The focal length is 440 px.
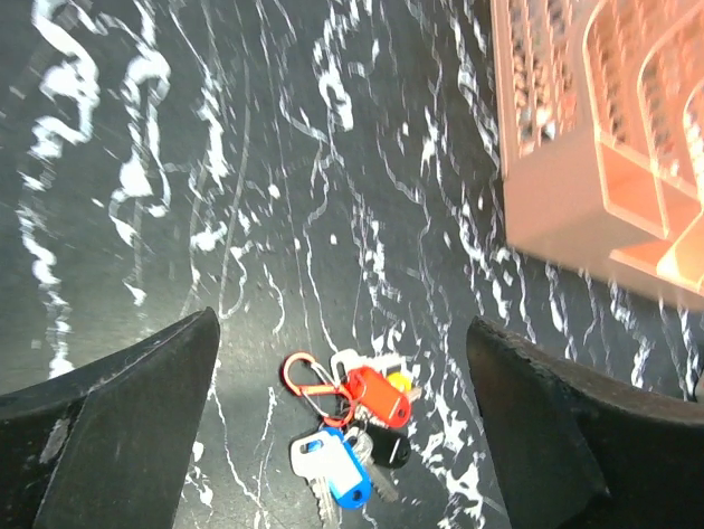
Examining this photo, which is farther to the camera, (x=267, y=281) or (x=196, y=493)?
(x=267, y=281)

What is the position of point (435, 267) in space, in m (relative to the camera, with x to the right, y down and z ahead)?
(0.062, 0.003, 0.329)

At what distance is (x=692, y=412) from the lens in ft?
0.227

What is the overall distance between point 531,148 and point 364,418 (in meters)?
0.275

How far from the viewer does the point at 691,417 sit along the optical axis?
0.064m

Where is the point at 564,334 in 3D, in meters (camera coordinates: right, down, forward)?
(0.189, 0.062, 0.389)

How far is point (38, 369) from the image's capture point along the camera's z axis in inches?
7.42

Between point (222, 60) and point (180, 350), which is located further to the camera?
point (222, 60)

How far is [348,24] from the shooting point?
1.160 feet

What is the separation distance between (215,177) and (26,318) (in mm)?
119

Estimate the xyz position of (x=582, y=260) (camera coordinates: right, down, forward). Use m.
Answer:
(0.210, -0.004, 0.399)

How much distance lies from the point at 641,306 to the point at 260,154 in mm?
434

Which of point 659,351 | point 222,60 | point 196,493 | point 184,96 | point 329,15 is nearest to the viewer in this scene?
point 196,493

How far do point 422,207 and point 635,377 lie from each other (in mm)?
286

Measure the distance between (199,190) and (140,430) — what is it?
0.587 ft

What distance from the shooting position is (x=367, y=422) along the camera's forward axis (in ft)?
0.860

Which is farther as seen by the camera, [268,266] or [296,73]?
[296,73]

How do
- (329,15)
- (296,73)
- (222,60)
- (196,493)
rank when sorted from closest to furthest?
1. (196,493)
2. (222,60)
3. (296,73)
4. (329,15)

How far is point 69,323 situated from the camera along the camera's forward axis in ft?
0.653

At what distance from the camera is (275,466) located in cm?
23.0

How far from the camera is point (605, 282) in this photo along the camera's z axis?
447 millimetres

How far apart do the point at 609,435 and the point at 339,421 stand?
200mm

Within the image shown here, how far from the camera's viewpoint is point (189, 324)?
0.419 ft
